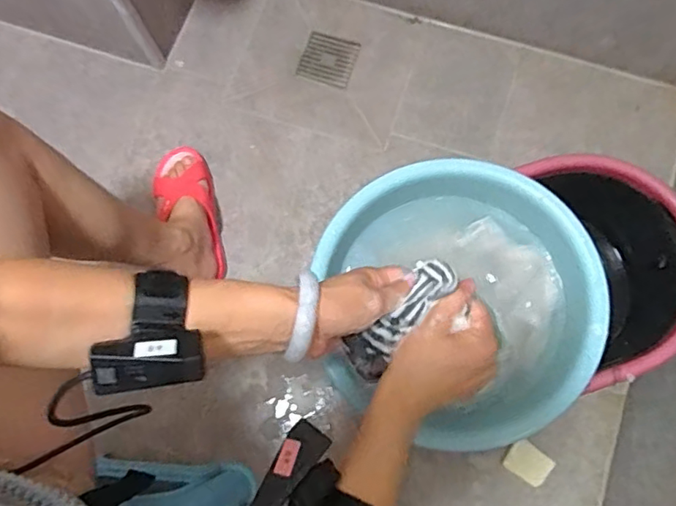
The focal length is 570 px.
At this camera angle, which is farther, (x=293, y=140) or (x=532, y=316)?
(x=293, y=140)

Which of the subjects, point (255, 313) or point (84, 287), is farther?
point (255, 313)

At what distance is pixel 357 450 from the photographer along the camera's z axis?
1.364 feet

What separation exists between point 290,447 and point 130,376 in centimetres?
12.1

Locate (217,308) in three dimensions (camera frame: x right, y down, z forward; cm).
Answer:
(-8.6, 4.0, 40.9)

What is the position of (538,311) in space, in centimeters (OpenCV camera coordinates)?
(21.1, 6.1, 60.1)

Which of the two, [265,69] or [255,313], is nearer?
[255,313]

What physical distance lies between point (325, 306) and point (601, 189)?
1.668 ft

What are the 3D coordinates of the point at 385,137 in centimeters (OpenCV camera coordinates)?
(8.3, -20.0, 98.3)

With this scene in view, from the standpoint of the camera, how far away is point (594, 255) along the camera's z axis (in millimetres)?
556

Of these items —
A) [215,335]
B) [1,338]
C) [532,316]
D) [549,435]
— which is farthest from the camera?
[549,435]

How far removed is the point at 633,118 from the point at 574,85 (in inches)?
4.44

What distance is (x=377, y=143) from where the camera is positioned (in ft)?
3.222

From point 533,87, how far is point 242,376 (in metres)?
0.693

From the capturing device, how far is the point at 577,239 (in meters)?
0.563

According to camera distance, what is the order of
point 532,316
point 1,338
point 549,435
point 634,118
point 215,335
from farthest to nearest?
point 634,118, point 549,435, point 532,316, point 215,335, point 1,338

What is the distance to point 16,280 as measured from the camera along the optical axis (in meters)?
0.359

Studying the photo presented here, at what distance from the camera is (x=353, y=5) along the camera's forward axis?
1.042 meters

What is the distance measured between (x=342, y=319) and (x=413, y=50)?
72.6cm

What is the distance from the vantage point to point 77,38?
0.994 meters

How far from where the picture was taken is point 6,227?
0.545m

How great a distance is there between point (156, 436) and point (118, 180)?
420mm

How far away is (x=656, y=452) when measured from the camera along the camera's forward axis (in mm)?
715
